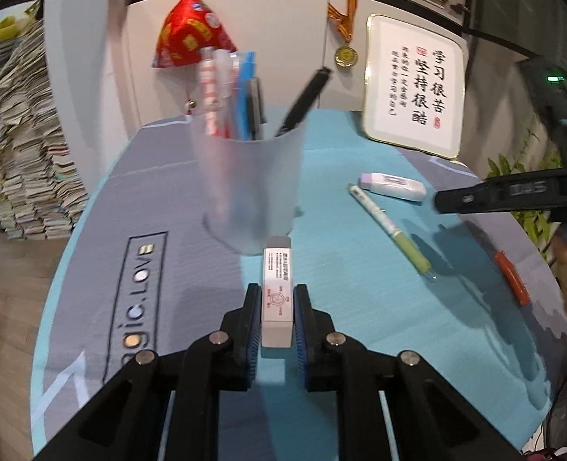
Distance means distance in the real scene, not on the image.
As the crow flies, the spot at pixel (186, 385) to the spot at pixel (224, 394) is 7.5 centimetres.
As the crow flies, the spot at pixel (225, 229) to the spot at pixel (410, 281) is 15.1 centimetres.
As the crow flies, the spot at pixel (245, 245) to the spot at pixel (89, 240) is 16.0 centimetres.
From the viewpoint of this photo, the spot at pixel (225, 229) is 17.5 centimetres away.
